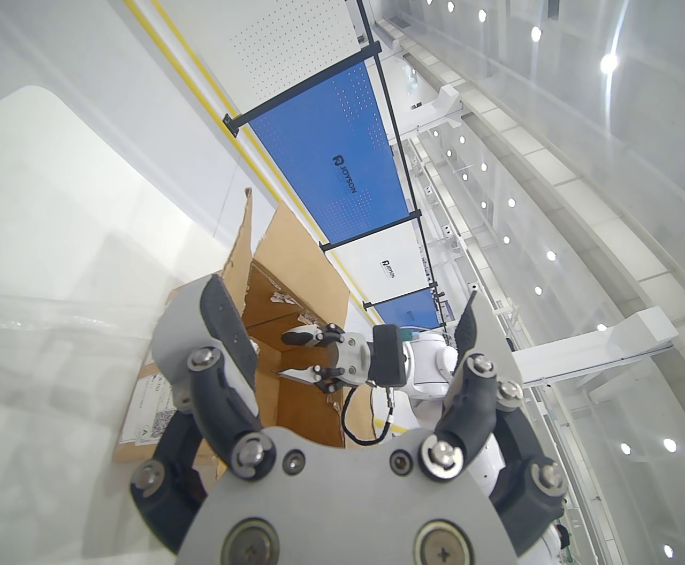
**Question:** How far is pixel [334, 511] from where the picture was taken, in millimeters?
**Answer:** Approximately 52 millimeters.

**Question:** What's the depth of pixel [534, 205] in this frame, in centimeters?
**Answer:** The camera is 507.4 centimeters from pixel [534, 205].

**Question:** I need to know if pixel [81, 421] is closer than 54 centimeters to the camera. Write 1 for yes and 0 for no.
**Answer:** 1

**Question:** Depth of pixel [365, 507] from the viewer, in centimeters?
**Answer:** I'd estimate 5.2 centimeters.

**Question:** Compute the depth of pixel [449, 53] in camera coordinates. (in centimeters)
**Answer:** 580.4 centimeters.

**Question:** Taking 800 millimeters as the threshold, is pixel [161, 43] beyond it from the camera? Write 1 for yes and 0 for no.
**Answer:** 1

